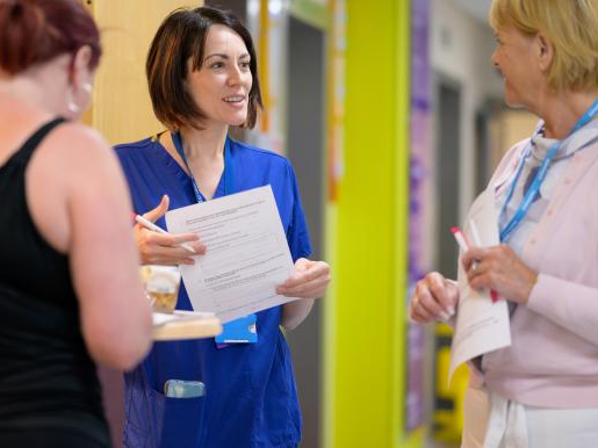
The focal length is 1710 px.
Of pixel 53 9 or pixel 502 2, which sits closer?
pixel 53 9

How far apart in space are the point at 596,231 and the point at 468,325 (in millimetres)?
287

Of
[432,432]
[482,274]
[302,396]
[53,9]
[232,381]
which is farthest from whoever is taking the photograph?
[432,432]

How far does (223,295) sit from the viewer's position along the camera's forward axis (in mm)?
3480

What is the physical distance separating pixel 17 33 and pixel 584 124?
117 centimetres

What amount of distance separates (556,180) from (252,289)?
71cm

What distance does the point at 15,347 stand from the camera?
7.80ft

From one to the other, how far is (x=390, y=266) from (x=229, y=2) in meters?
5.93

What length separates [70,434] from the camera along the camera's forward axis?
243 cm

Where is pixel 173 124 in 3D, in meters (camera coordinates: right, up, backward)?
(-0.28, 0.22, -3.77)

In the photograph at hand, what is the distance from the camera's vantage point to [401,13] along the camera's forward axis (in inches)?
416

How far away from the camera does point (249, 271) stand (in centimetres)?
350

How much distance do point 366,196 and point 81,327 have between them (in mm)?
8177

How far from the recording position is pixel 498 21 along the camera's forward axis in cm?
325

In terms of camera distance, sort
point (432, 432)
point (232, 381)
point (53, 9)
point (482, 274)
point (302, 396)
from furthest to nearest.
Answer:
1. point (432, 432)
2. point (302, 396)
3. point (232, 381)
4. point (482, 274)
5. point (53, 9)

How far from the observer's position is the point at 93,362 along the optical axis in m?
2.53

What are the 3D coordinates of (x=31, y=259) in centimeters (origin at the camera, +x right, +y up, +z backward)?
(-37, -5, -235)

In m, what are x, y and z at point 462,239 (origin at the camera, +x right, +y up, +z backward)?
(0.30, -0.03, -3.15)

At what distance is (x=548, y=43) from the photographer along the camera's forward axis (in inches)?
123

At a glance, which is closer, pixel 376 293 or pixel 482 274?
pixel 482 274

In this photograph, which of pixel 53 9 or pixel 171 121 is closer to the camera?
pixel 53 9

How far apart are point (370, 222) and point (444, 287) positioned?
7.32 m

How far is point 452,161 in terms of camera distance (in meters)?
14.0
